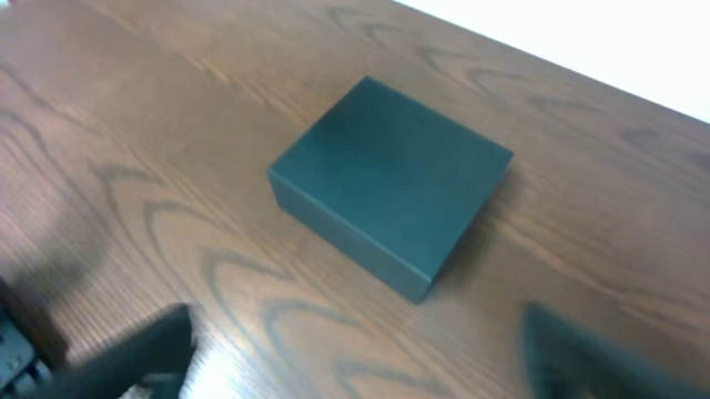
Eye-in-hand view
(1) nearer the camera? the spot at pixel (x=138, y=61) or the spot at pixel (x=499, y=206)
Solution: the spot at pixel (x=499, y=206)
(2) is the spot at pixel (x=327, y=295) more distant from the lens than the spot at pixel (x=172, y=319)
Solution: yes
(3) Could you work out the distance between the spot at pixel (x=138, y=61) and the spot at pixel (x=499, y=206)?
Solution: roughly 60.5 centimetres
(4) In this image, is the spot at pixel (x=243, y=326) over 20 centimetres away from the camera?
Solution: yes
